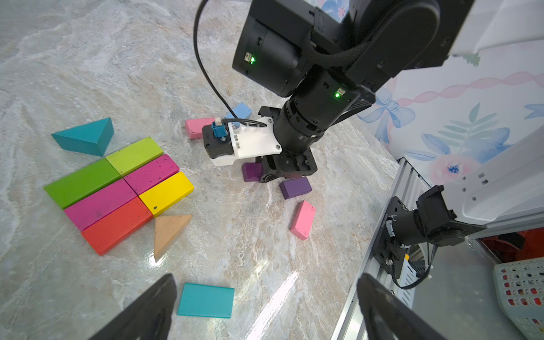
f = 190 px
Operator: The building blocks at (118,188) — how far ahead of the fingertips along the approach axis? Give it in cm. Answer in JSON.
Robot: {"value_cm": 13.4}
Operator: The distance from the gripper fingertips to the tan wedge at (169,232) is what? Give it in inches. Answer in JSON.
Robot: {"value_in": 6.7}
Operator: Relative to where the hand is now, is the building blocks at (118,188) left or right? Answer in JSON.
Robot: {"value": "left"}
